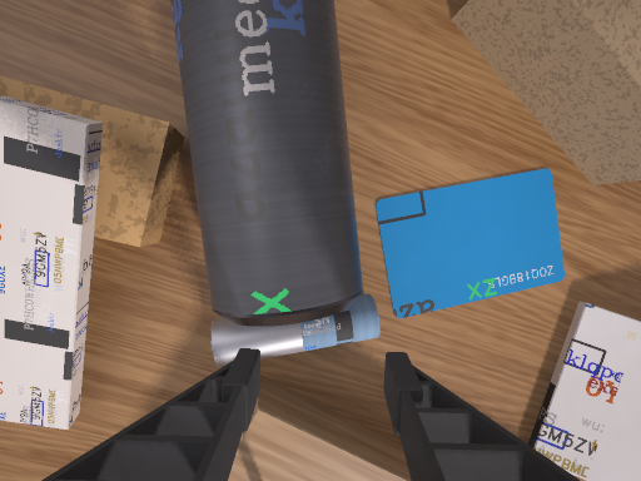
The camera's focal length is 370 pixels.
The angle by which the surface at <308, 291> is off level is 10 deg.
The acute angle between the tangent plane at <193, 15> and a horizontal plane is 43 deg.
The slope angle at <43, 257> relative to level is 18 deg.
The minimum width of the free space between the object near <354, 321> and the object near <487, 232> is 1 cm.
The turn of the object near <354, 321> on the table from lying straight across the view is 8 deg.
